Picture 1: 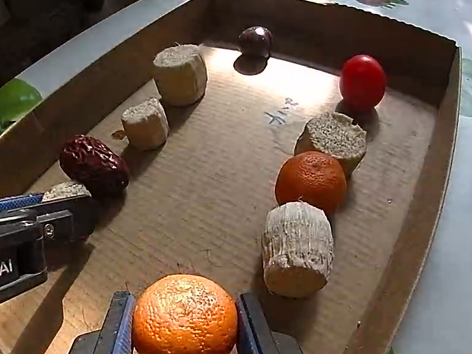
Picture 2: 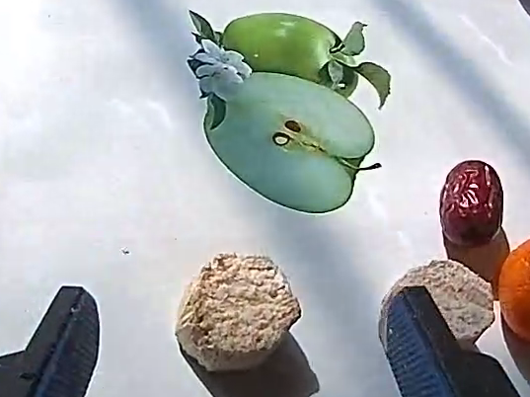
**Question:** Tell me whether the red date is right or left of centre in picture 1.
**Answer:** left

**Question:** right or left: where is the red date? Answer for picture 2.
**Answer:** right

